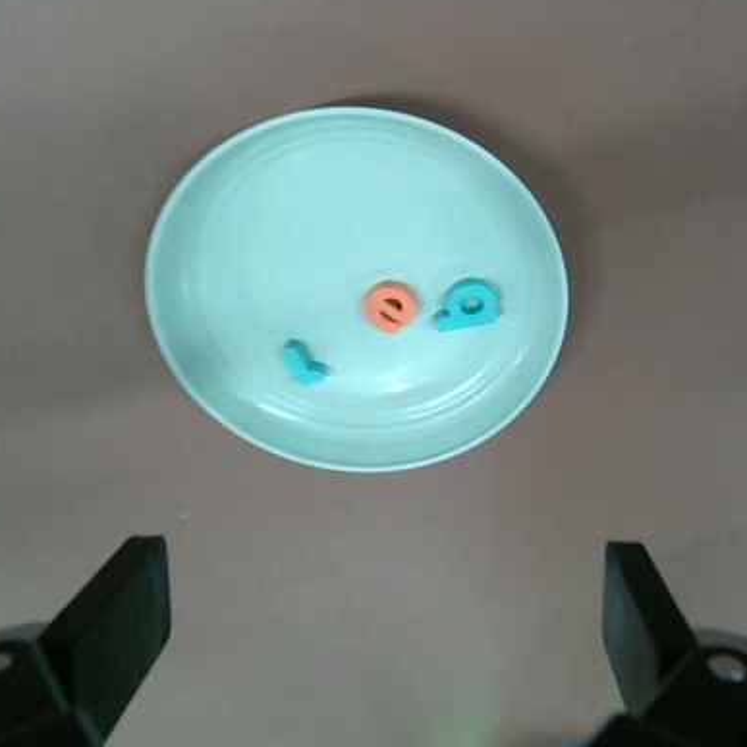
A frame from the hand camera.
The blue plate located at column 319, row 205 is on the left or the right of the end effector?
Left
How far ahead along the tool axis is the blue plate from the TCP?
7.7 inches
